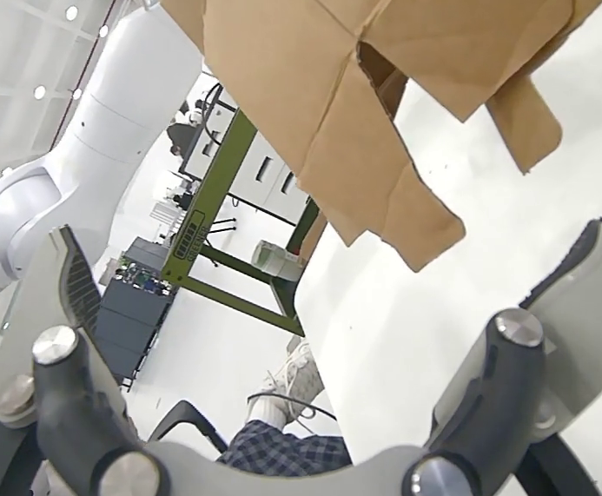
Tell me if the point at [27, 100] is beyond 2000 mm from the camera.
Yes
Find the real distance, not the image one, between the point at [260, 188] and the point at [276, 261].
823 mm
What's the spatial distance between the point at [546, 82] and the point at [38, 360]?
343 mm
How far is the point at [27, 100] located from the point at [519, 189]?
6556 mm
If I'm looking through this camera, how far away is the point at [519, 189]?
283 mm
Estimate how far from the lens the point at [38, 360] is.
77 mm
